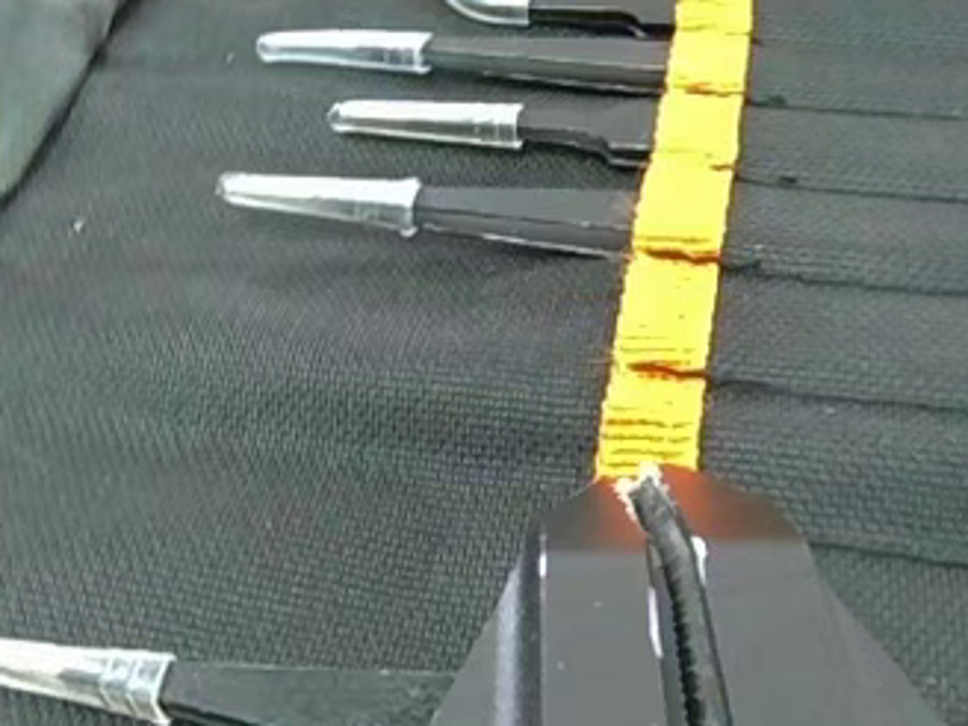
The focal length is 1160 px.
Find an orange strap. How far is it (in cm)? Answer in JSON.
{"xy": [668, 296], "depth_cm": 13.2}
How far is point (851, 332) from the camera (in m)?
0.126
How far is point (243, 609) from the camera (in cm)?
11.3
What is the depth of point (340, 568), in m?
0.116
